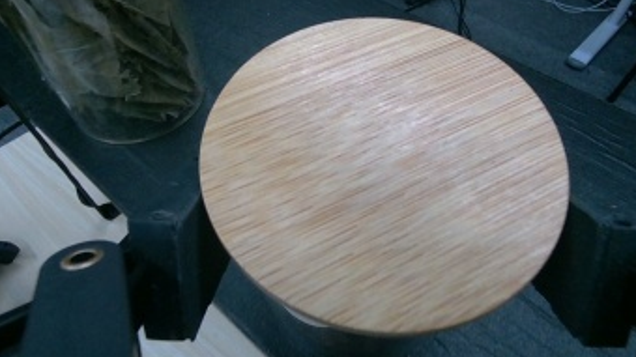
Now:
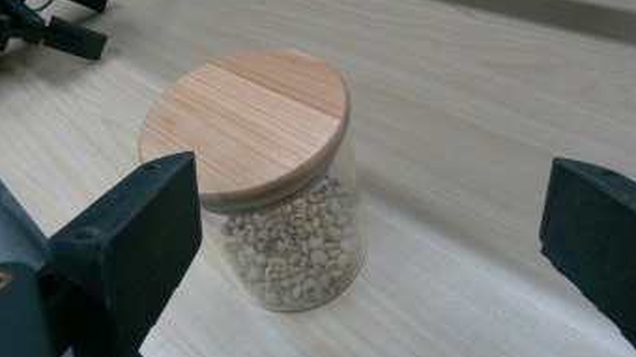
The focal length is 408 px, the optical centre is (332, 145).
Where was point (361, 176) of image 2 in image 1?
out of view
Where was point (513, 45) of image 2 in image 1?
out of view
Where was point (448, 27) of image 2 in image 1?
out of view
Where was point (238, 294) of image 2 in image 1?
out of view
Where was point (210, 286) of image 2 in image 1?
out of view
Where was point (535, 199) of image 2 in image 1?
out of view
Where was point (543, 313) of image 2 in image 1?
out of view
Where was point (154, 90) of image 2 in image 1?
out of view
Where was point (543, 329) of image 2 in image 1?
out of view
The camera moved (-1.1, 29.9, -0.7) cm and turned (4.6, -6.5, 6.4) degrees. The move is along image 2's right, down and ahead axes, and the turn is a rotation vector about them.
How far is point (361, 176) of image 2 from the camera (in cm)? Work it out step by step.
Same point in image 1: out of view, so can't triangulate
Depth ~ 21.3 cm
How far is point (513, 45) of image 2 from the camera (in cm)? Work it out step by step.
Same point in image 1: out of view, so can't triangulate
Depth ~ 27.2 cm
